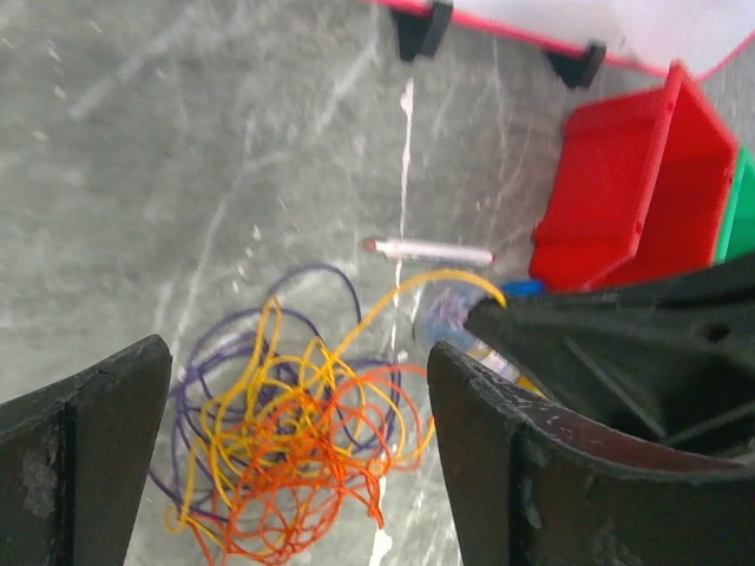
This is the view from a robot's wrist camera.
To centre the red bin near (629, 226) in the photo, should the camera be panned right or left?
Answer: right
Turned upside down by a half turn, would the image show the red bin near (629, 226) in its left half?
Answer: yes
